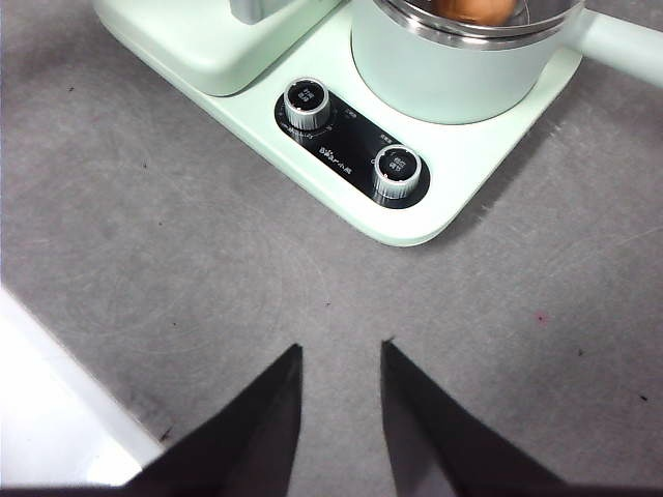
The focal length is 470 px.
### Give me the depth of the bare table located at (156, 260). I need it in cm.
37.6 centimeters

### camera to the spot at pixel (388, 434) distance pls
I need it in cm.
10.9 centimeters

### How far is the bare table located at (156, 260) away from the spot at pixel (199, 244)? I need it in cm.
3.5 centimeters

### Depth ordering question: the spot at pixel (199, 244) in front of the spot at pixel (413, 467) relative to the camera? Yes or no?
No

### Work out how far the spot at pixel (127, 223) is from the spot at pixel (413, 467). I need it in cm.
35.9 centimeters

